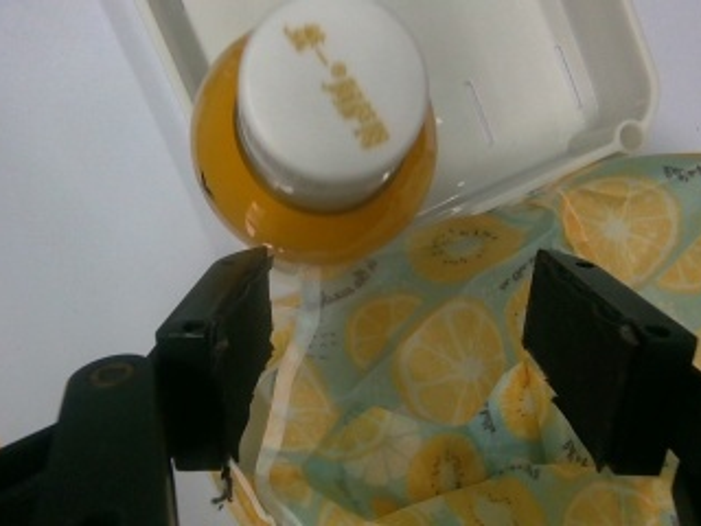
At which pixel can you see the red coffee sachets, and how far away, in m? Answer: Not in the image
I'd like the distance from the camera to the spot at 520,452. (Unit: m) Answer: 0.252m
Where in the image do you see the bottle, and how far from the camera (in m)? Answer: 327,121, 0.072m
